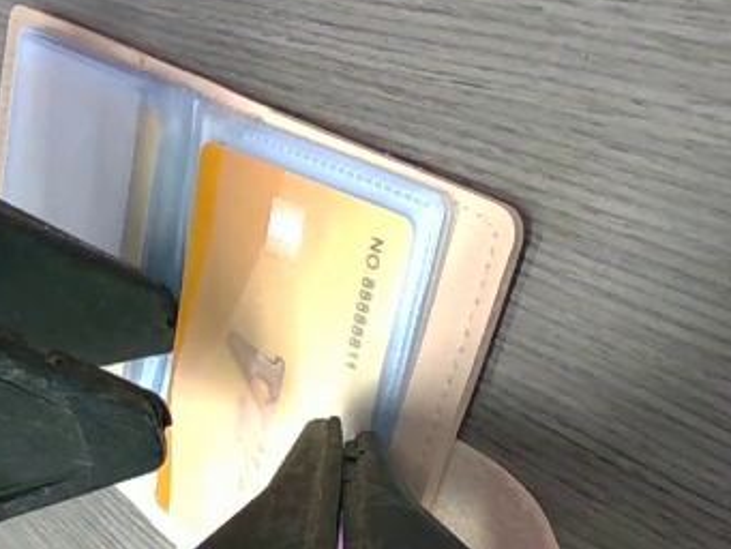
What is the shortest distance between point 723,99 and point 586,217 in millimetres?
24

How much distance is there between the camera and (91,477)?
0.446ft

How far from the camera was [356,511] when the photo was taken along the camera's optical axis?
4.01 inches

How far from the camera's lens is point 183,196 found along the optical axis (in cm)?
18.0

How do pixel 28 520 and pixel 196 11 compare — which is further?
pixel 28 520

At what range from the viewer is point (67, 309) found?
17.6 cm

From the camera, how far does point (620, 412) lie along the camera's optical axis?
0.401 ft

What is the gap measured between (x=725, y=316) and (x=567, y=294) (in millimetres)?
23

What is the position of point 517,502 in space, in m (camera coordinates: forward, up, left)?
(0.133, -0.037, -0.024)

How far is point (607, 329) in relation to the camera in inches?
4.85

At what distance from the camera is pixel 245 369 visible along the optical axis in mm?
169

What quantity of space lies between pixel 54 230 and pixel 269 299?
0.165 feet

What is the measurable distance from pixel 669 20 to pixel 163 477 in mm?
140

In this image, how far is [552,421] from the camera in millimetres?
130

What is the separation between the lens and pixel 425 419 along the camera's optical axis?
141 mm

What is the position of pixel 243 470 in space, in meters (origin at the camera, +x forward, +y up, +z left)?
(0.171, -0.041, 0.025)

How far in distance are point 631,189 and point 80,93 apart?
0.142 m

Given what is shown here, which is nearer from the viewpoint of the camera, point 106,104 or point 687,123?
point 687,123

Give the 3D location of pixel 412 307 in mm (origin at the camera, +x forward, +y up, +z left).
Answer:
(141, -6, -8)

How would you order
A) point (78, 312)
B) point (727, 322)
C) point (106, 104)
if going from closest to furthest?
point (727, 322)
point (78, 312)
point (106, 104)

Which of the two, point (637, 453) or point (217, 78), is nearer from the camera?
point (637, 453)

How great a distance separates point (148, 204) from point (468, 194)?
0.276 feet

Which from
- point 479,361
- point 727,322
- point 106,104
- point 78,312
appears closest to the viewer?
point 727,322
